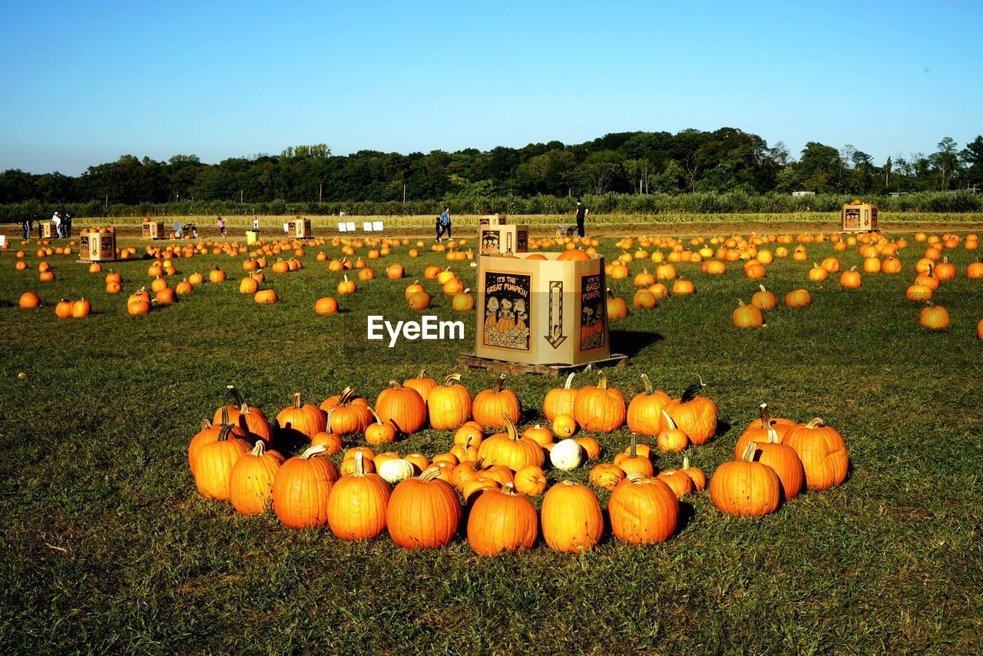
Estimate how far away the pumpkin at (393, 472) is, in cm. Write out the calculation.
Opposite edges: (377, 471), (415, 471)
Real size ~ 28.2 cm
Size in the image = 415 - 377 = 38 px
Focal length ~ 850 px
Depth = focal length * real size / size in the image = 850 * 28.2 / 38 = 630.8 cm
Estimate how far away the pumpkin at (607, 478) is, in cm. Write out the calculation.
Opposite edges: (588, 476), (625, 476)
Real size ~ 27.0 cm
Size in the image = 625 - 588 = 37 px
Depth = focal length * real size / size in the image = 850 * 27.0 / 37 = 620.3 cm
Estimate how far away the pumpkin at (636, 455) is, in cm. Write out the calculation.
Opposite edges: (632, 433), (632, 475)
Real size ~ 31.2 cm
Size in the image = 475 - 433 = 42 px
Depth = focal length * real size / size in the image = 850 * 31.2 / 42 = 631.4 cm
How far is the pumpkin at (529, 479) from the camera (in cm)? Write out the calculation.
Opposite edges: (513, 481), (547, 481)
Real size ~ 24.9 cm
Size in the image = 547 - 513 = 34 px
Depth = focal length * real size / size in the image = 850 * 24.9 / 34 = 622.5 cm
